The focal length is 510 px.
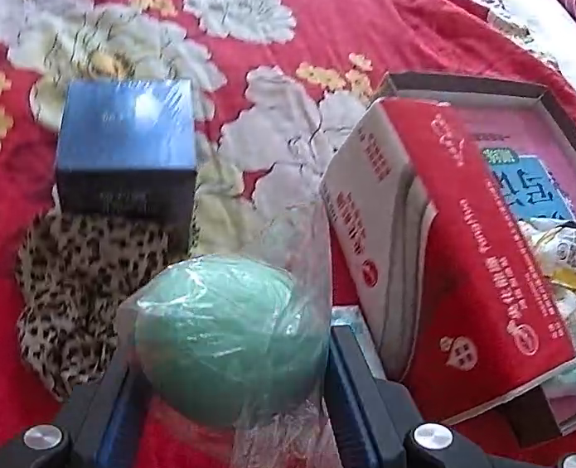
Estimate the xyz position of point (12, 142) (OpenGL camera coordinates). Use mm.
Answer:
(-180, 60, -297)

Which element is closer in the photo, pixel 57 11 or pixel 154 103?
pixel 154 103

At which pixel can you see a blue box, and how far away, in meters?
[126, 144], 0.251 meters

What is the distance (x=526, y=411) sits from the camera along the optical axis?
0.28 meters

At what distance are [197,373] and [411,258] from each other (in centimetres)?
19.0

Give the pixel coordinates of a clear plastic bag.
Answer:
(229, 339)

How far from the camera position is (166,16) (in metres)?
0.41

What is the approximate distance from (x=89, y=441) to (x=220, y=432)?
0.03 m

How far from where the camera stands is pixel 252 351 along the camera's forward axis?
3.60 inches

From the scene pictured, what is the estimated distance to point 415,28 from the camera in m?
0.52

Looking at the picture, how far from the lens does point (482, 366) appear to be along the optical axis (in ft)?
0.73

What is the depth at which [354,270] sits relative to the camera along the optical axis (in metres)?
0.31

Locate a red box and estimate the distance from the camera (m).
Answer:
(445, 243), 0.245 m

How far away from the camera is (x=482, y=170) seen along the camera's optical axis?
0.936 ft

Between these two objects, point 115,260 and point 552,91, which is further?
point 552,91

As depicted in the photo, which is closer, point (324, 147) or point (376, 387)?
point (376, 387)

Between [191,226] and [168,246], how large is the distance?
20mm

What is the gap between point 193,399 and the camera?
0.293 feet

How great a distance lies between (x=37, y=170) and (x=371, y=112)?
21.0cm

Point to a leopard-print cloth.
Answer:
[80, 293]

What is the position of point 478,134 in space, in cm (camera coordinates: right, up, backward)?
(17.5, 8.8, -43.5)
